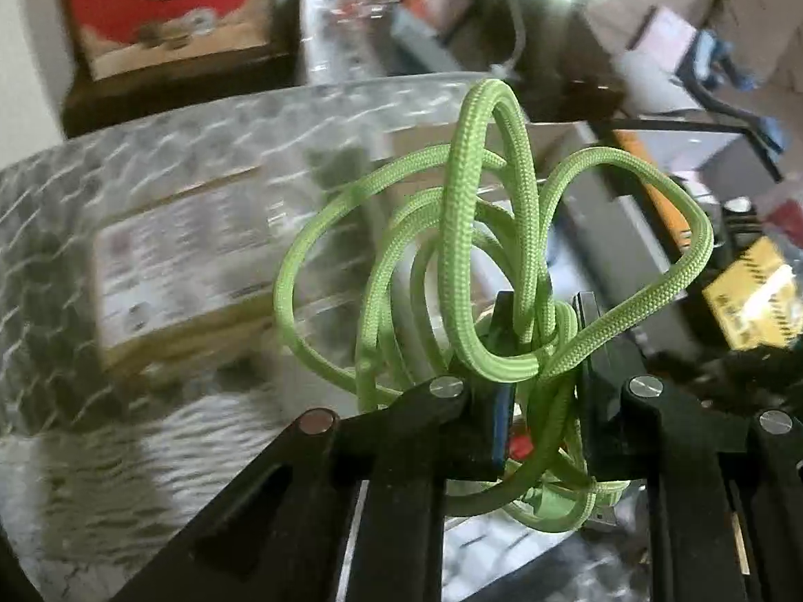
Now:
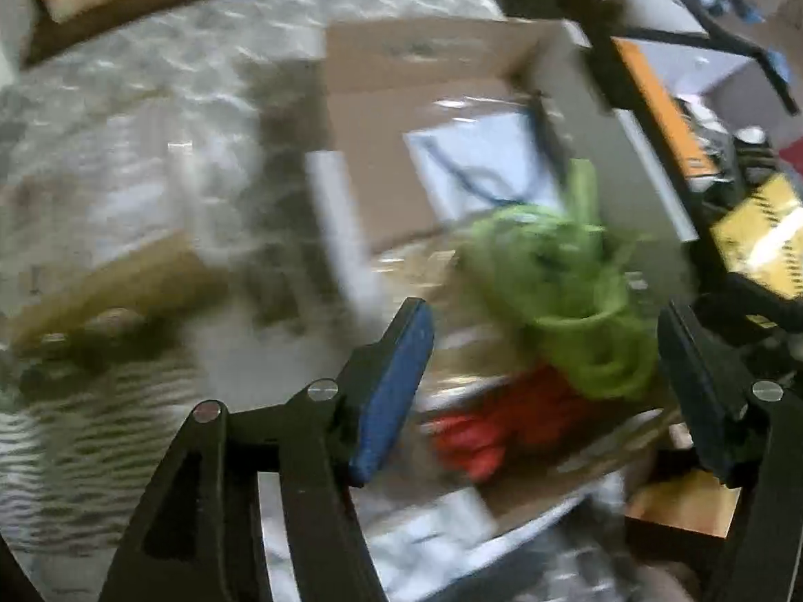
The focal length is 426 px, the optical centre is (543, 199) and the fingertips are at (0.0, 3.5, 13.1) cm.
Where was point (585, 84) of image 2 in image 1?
[593, 175]
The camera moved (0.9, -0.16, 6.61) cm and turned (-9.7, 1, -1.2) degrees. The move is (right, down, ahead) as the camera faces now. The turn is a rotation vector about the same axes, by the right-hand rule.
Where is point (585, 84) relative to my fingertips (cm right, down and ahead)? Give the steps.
Same point in image 1: (593, 175)
Lens distortion: too large to triangulate
Depth ≈ 27.7 cm
Right of the camera ≈ 2.8 cm
Down from the camera ≈ -7.7 cm
Offset = (right, down, depth) − fingertips = (2.8, -7.7, 27.7) − (0.0, 3.5, 13.1) = (2.8, -11.2, 14.6) cm
Would the fingertips close on that exact spot? no
